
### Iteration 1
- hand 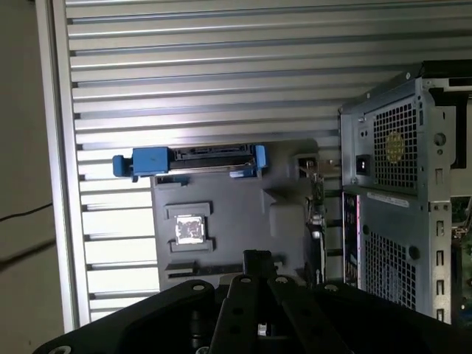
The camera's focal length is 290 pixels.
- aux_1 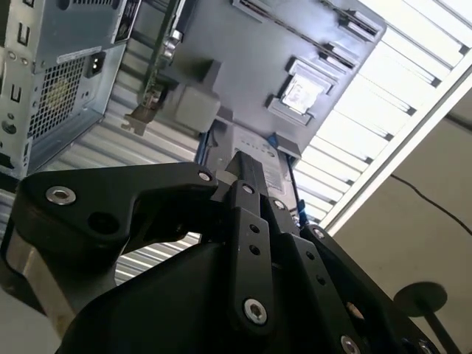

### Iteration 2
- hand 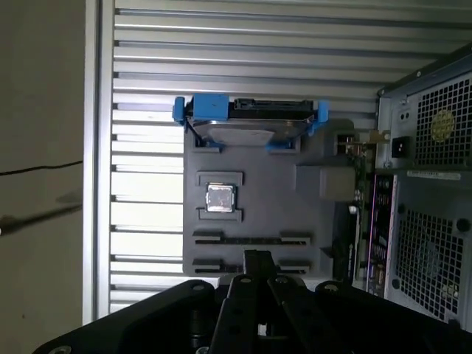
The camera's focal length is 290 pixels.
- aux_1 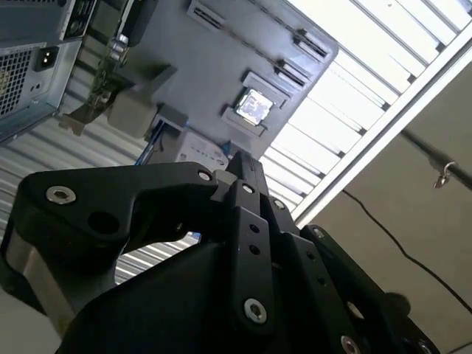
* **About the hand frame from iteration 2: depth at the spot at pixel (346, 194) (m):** 0.24

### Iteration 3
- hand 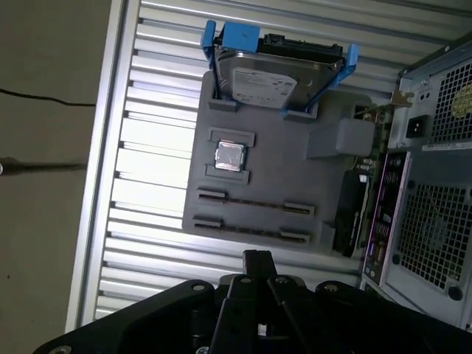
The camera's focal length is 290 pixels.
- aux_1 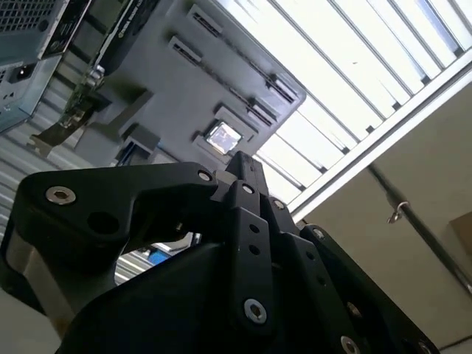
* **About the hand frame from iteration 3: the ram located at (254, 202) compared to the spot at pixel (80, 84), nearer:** ram located at (254, 202)
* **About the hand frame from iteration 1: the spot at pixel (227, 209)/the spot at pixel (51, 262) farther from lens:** spot at pixel (51, 262)
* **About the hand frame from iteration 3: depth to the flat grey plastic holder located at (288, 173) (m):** 0.37
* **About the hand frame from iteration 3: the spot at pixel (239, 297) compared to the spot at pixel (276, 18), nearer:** spot at pixel (239, 297)
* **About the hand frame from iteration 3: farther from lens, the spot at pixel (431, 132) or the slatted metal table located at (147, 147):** slatted metal table located at (147, 147)
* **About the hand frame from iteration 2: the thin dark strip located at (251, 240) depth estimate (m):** 0.37
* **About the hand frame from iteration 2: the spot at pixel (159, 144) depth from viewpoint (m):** 0.37
